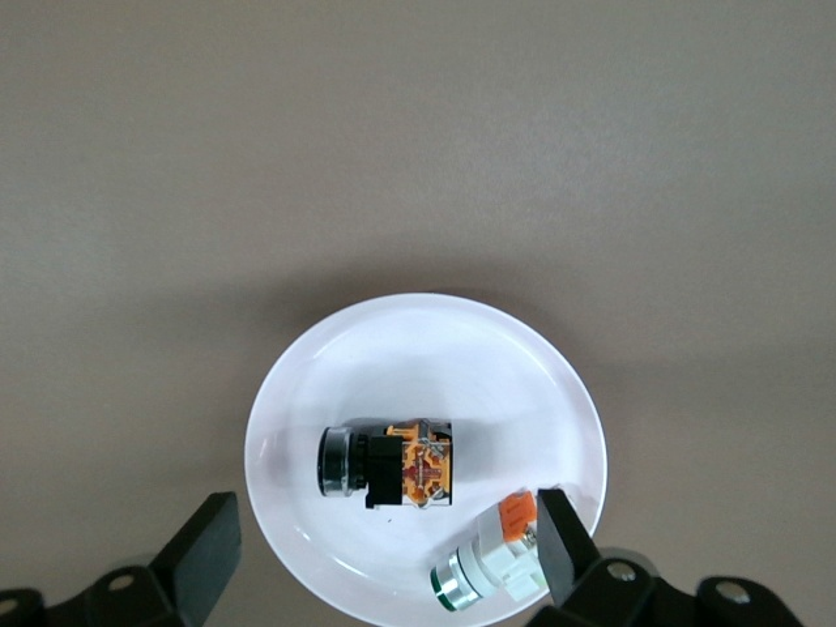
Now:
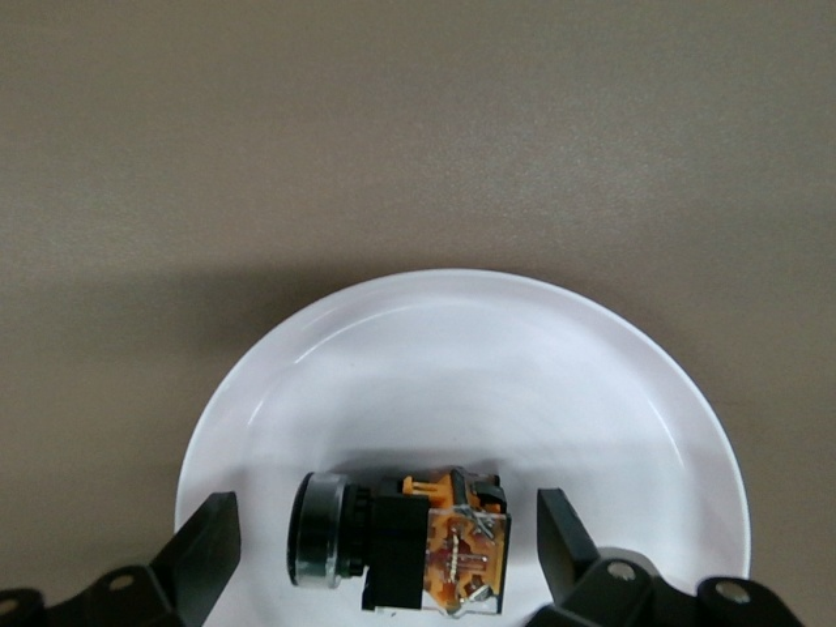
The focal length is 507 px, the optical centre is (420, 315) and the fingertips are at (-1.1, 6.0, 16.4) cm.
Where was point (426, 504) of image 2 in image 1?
[400, 440]
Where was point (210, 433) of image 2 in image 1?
[263, 405]
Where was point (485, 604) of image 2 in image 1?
[441, 499]
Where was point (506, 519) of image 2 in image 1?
[450, 444]
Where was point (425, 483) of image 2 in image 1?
[401, 429]
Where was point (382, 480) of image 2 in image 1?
[374, 428]
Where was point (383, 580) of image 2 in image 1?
[377, 487]
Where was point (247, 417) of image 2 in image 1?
[286, 392]
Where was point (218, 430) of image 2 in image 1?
[268, 402]
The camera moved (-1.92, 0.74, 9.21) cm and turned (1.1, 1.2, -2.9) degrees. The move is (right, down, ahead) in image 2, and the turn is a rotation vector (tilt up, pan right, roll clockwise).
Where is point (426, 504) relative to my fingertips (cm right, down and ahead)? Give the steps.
In image 1: (400, 440)
Lens distortion: small
Without the rotation = (400, 440) rotated by (-1.1, -1.2, 2.9) degrees = (383, 449)
Disparity in y = 449 − 504 = -55 px
Pixels from centre = 449 − 315 = 134 px
Depth = (focal length × move down − pixels from centre × move ahead) ÷ disparity = (507 × 0.74 − 134 × 9.21) ÷ (-55) = (375.18 − 1234.14) ÷ (-55) = -858.96 ÷ (-55) = 15.6 cm
Right of the camera = (x − centre x) × depth ÷ focal length = (426 − 420) × 15.6 ÷ 507 = 0.2 cm
Down from the camera = (y − centre y) × depth ÷ focal length = (504 − 315) × 15.6 ÷ 507 = 5.8 cm
From the fingertips = (right, down, depth) − fingertips = (0.2, 5.8, 15.6) − (-1.1, 6.0, 16.4) = (1.3, -0.2, -0.8) cm
Between the fingers? yes
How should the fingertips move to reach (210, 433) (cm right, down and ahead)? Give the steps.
In image 1: (263, 405)
Lens distortion: small
Without the rotation = (263, 405) rotated by (-1.1, -1.2, 2.9) degrees = (246, 407)
Disparity in x = 246 − 210 = 36 px
Pixels from centre = 246 − 420 = -174 px
Depth = (focal length × move right − pixels from centre × move ahead) ÷ disparity = (507 × (-1.92) − (-174) × 9.21) ÷ 36 = (-973.44 − (-1602.54)) ÷ 36 = 629.1 ÷ 36 = 17.5 cm
Right of the camera = (x − centre x) × depth ÷ focal length = (210 − 420) × 17.5 ÷ 507 = -7.2 cm
Down from the camera = (y − centre y) × depth ÷ focal length = (433 − 315) × 17.5 ÷ 507 = 4.1 cm
From the fingertips = (right, down, depth) − fingertips = (-7.2, 4.1, 17.5) − (-1.1, 6.0, 16.4) = (-6.1, -1.9, 1.1) cm
Between the fingers? no
